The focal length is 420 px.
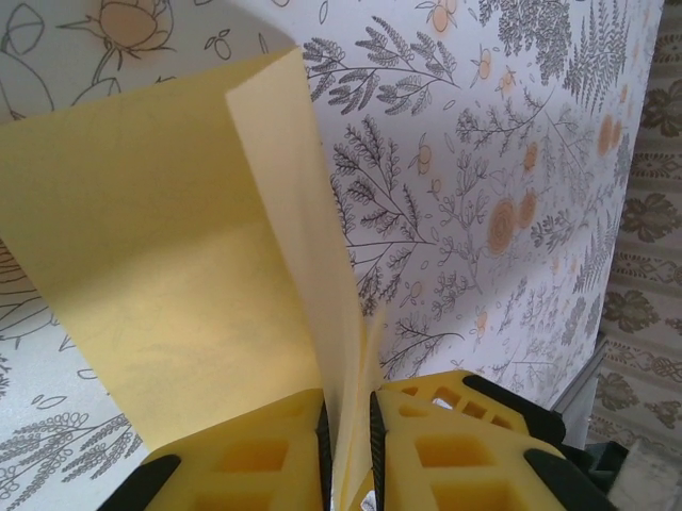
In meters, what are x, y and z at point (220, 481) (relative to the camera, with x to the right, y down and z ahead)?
(-0.017, 0.032, 0.058)

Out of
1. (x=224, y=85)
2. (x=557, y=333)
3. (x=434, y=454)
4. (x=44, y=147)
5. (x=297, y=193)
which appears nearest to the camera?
(x=434, y=454)

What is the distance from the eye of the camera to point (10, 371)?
100 millimetres

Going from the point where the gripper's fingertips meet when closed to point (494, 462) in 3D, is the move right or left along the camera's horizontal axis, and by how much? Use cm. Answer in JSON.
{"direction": "right", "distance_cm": 2.1}

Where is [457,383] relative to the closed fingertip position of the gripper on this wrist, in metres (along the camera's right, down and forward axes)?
(0.043, 0.017, 0.071)

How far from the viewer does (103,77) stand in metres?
0.100

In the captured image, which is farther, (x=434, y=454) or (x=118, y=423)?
(x=118, y=423)

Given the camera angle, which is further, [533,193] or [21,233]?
[533,193]

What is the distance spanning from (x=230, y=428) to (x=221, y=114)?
0.290ft

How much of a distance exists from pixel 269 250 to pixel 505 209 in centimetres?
19.2

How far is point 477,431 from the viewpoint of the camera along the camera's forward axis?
7.0cm

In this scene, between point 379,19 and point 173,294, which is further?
point 379,19

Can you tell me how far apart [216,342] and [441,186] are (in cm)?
13.9

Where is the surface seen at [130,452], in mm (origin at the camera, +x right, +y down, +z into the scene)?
(-66, 60, 126)

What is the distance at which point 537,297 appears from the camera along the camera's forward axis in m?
0.362

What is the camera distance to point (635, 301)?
594mm

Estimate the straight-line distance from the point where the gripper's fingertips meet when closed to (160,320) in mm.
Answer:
65

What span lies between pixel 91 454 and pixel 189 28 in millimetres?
123

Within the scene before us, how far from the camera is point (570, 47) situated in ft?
0.974

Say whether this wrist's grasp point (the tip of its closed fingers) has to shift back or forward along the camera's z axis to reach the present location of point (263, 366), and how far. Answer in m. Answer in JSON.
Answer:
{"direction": "forward", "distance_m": 0.058}

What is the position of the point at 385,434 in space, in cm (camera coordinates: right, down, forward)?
(0.7, 3.1, 7.1)

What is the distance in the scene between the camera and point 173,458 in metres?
0.063

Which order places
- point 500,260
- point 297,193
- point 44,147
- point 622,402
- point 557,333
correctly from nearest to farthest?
1. point 44,147
2. point 297,193
3. point 500,260
4. point 557,333
5. point 622,402

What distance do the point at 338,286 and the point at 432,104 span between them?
97 mm

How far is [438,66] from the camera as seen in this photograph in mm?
192

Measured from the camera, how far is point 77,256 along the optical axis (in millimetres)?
104

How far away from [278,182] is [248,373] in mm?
68
